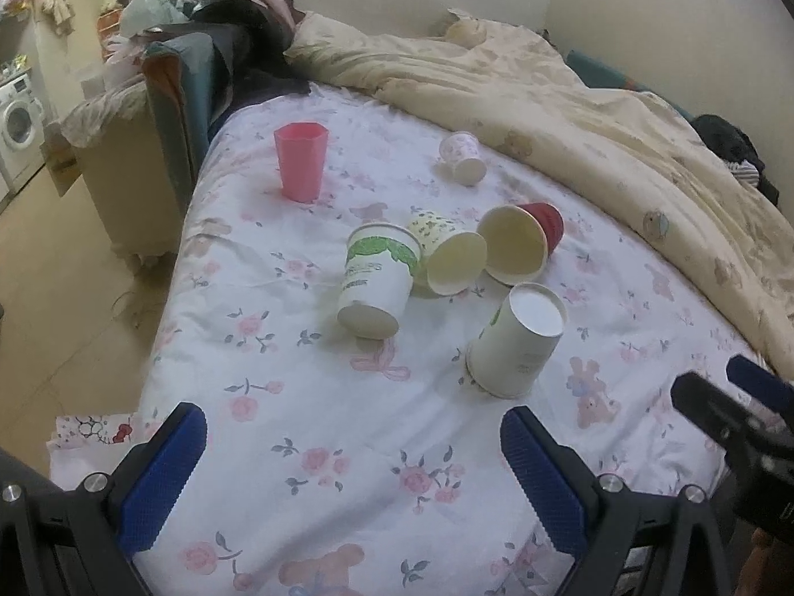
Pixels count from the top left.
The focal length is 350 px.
Q: Tap the yellow-dotted cup near (446, 261) on its side nearest the pink cup near (301, 159). Does it scoot left or right as the camera sees it?
A: right
Q: If the small patterned cup near (462, 157) were spun around to face directly toward the pink cup near (301, 159), which side of the picture would it be facing, right or left?
A: left
Q: To grab the green-banded white cup near (376, 287) from the side while staying clear of the red ribbed cup near (521, 241), approach from its left or right side, camera's view?
A: left
